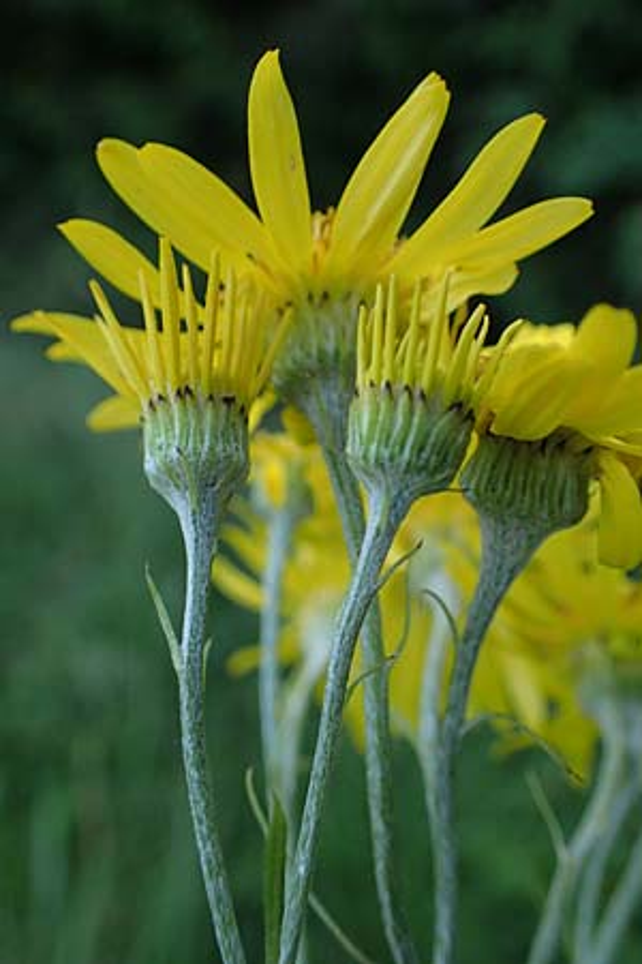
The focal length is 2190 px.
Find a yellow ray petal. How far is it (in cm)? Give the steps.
Position in the image: (279, 163)
Endpoints: (264, 56), (296, 266)
Apparent size = sqrt((296 - 264)^2 + (266 - 56)^2) = 212 px
Actual size ≈ 1.4 cm
Distance = focal length * actual size / apparent size = 2190 * 1.4 / 212 = 14.5 cm
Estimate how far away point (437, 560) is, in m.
0.189
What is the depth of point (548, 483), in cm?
13.7
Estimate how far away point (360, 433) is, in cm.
13.0
